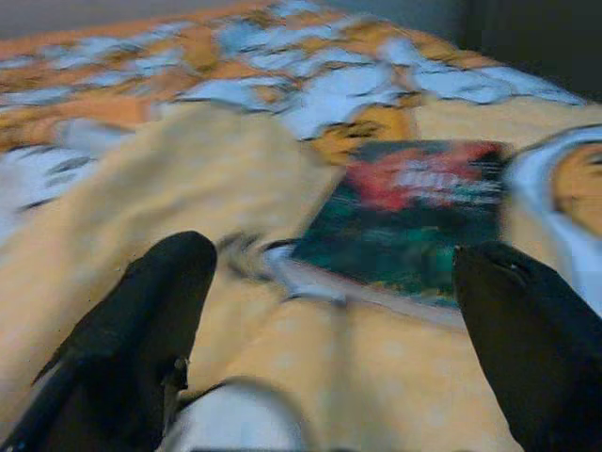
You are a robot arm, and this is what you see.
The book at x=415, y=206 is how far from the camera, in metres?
0.301 metres
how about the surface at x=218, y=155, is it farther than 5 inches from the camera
yes
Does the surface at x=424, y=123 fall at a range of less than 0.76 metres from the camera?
yes
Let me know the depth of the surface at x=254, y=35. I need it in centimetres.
78.4 centimetres
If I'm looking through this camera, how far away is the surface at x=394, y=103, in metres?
0.459 metres
